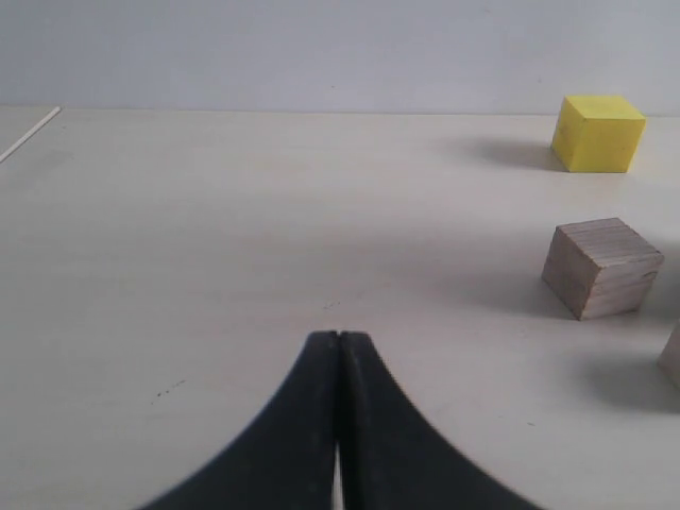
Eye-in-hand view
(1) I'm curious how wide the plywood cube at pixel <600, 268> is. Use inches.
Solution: Roughly 3.0 inches
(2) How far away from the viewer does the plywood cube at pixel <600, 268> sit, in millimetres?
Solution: Roughly 340 millimetres
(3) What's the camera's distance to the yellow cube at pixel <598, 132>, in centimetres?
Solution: Roughly 51.0 centimetres
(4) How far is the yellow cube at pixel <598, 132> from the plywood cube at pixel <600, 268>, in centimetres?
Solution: Roughly 22.3 centimetres
